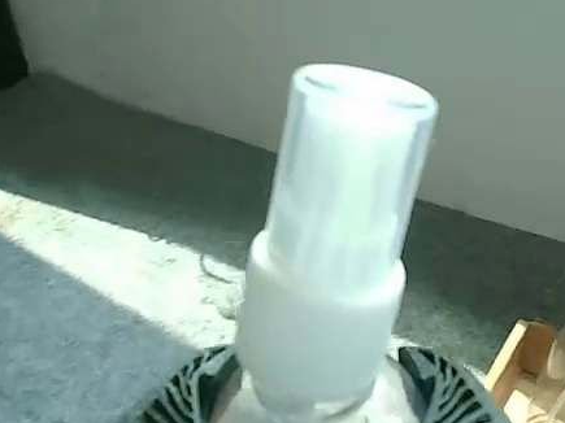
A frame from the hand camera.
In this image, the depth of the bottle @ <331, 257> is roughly 8.8 cm.
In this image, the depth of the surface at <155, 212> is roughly 49.7 cm.
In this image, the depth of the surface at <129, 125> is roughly 61.3 cm.
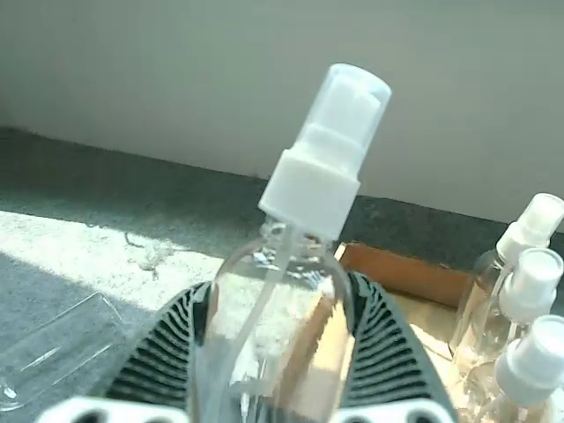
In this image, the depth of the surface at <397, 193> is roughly 44.4 cm.
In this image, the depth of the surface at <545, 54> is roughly 31.1 cm.
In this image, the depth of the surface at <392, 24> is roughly 33.8 cm.
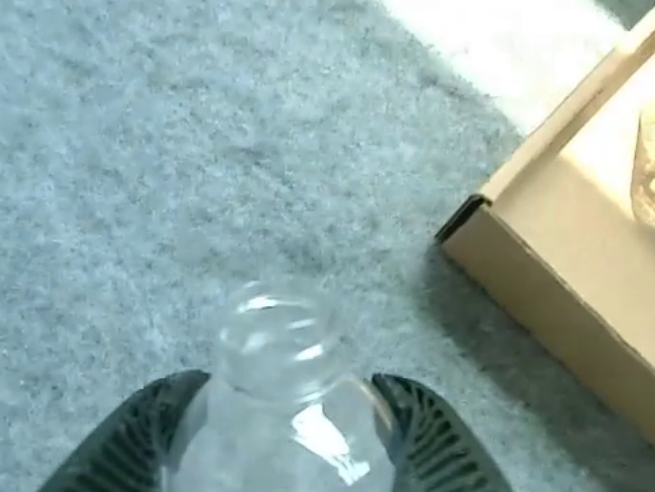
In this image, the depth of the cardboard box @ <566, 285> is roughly 17.4 cm.
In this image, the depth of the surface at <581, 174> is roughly 23.6 cm.
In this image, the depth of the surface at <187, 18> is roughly 23.7 cm.
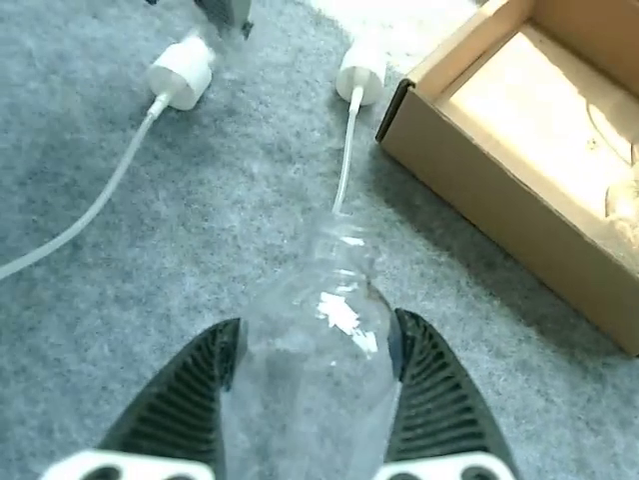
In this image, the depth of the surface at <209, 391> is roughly 9.6 cm.
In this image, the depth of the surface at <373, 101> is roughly 22.1 cm.
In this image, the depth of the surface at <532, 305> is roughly 19.7 cm.
